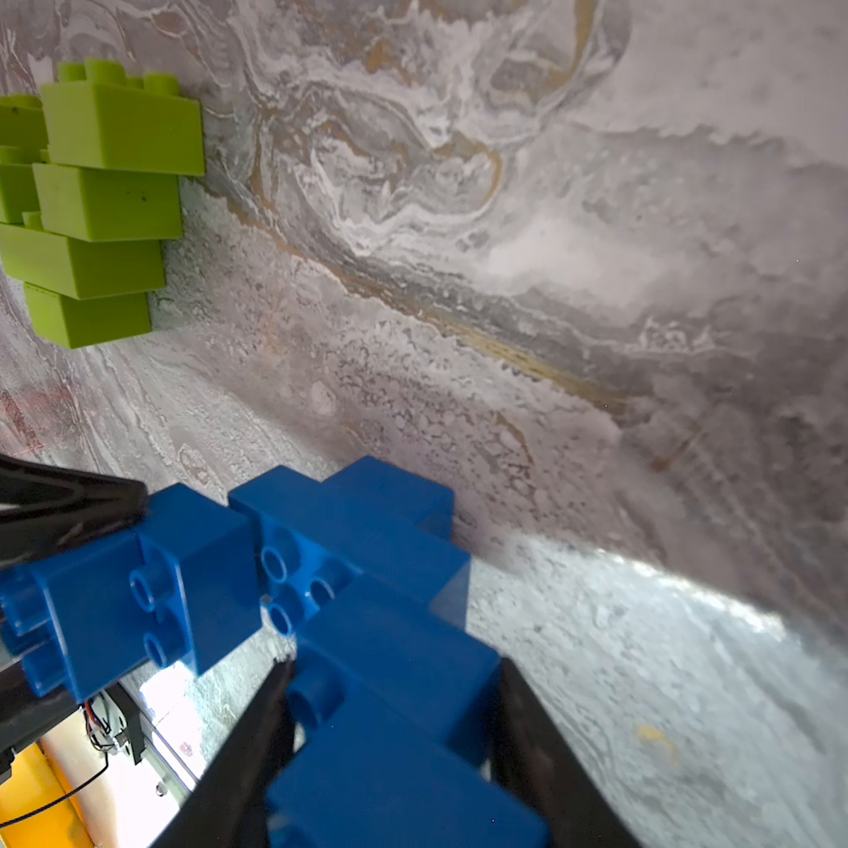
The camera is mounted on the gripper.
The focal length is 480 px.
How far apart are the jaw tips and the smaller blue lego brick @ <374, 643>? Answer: 1.7 cm.
